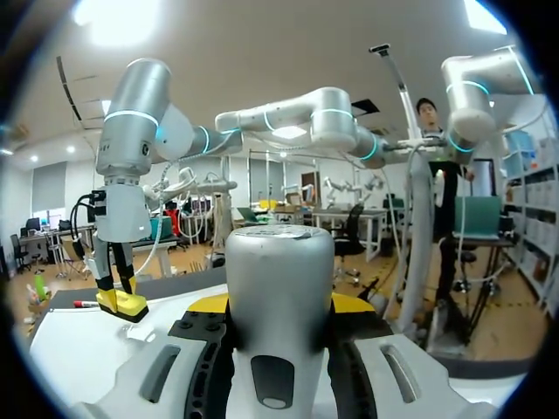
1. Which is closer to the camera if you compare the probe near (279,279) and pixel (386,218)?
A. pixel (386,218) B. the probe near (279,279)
B
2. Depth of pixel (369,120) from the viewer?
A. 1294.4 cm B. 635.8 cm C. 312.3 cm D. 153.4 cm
C
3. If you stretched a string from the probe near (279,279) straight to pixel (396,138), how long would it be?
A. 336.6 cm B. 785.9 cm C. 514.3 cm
C
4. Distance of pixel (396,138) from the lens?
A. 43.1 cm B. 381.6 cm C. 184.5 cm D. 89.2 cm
B
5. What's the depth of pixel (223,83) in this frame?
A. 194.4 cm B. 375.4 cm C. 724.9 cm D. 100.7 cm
A
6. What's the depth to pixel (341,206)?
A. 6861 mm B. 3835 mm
B
